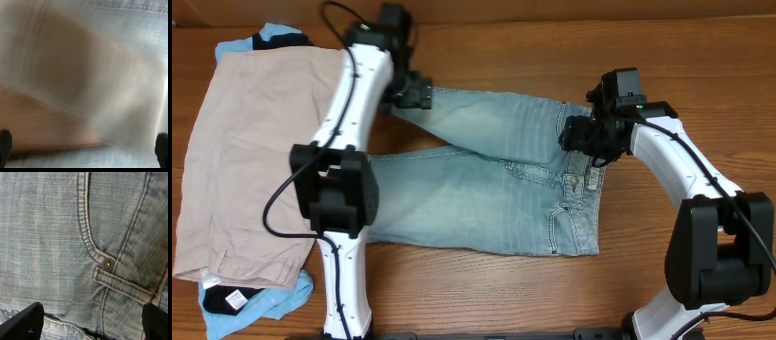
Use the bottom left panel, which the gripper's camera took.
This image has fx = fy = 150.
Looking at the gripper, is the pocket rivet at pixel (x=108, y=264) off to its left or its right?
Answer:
The pocket rivet at pixel (x=108, y=264)? right.
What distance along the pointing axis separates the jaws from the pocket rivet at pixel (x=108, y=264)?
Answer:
Still 3.8 centimeters.
